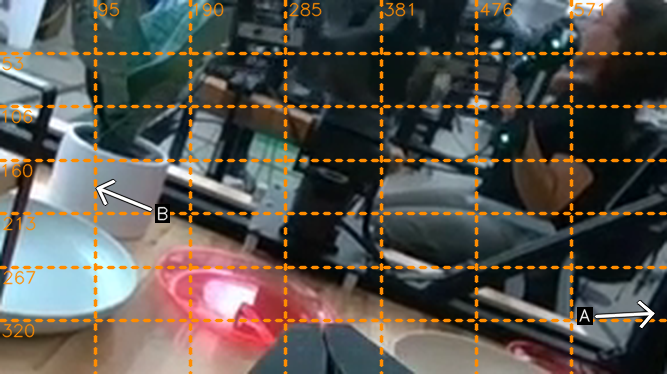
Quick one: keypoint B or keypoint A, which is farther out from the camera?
keypoint A

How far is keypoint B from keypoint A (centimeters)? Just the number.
53.5

